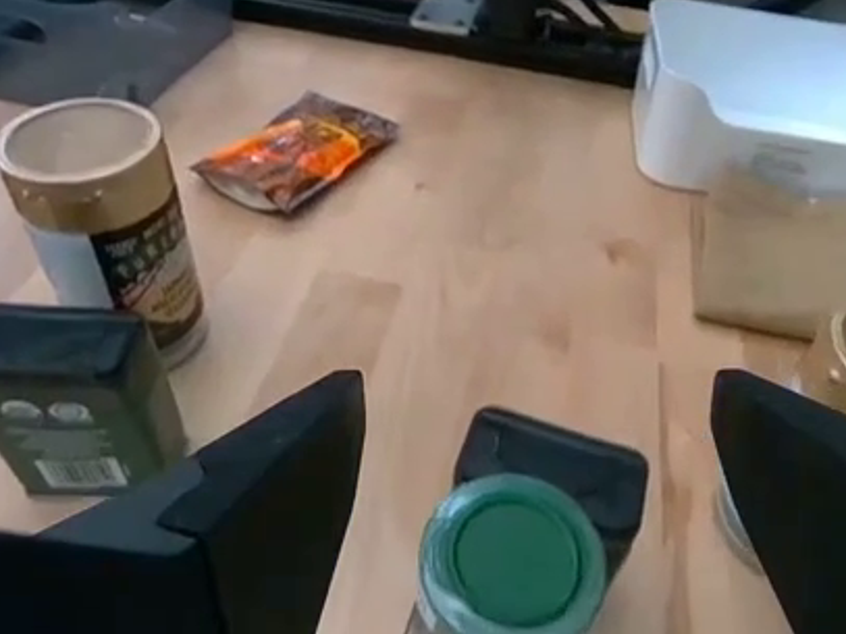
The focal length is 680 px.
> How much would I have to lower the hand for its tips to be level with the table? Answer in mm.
173 millimeters.
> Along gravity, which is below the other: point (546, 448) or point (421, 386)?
Point (421, 386).
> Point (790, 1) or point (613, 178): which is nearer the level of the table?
Point (613, 178).
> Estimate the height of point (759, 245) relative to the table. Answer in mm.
17 millimeters.
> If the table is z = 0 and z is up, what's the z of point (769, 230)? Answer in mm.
18 millimeters.
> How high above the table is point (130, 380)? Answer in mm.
72 millimeters.
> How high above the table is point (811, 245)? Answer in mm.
19 millimeters.
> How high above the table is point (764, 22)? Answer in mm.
73 millimeters.
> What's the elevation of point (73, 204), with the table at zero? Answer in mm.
101 millimeters.
